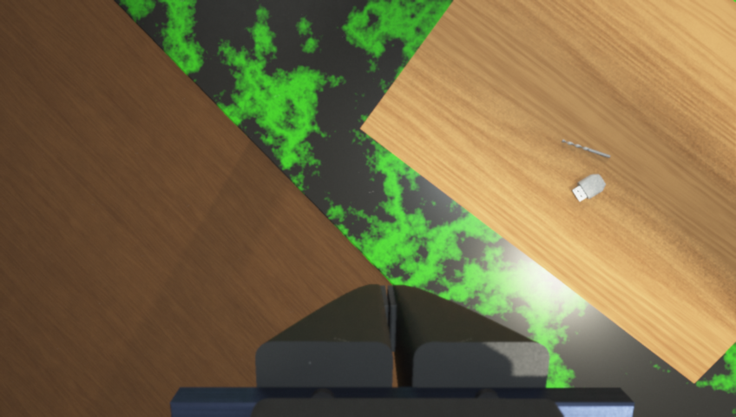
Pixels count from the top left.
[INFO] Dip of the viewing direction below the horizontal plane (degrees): 81
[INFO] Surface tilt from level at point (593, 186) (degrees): 0
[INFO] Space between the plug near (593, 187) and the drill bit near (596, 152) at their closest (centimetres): 1.9
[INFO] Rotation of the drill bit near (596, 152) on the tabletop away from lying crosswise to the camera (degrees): 19
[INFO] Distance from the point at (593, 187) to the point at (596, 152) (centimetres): 3.6
